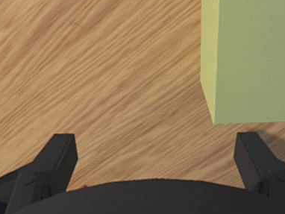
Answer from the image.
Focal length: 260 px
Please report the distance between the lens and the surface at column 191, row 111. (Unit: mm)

182mm

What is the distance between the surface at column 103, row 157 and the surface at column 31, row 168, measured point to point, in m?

0.120m

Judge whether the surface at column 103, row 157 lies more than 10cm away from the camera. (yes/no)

yes

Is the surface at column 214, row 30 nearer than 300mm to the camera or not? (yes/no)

yes

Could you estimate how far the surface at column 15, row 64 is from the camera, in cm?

17.4cm

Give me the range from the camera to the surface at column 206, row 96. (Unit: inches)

5.7in

